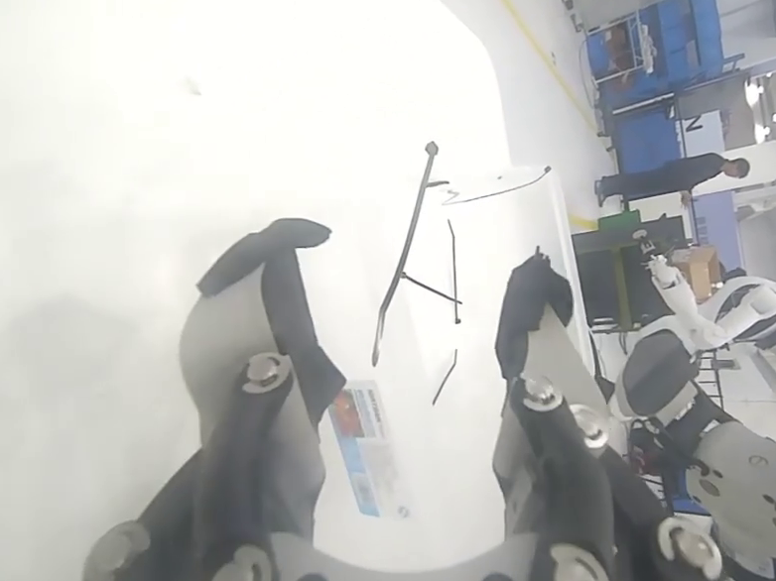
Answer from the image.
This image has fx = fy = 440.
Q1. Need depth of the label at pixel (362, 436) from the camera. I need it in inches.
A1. Looks like 7.1 inches.

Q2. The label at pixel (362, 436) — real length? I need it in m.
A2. It measures roughly 0.058 meters.

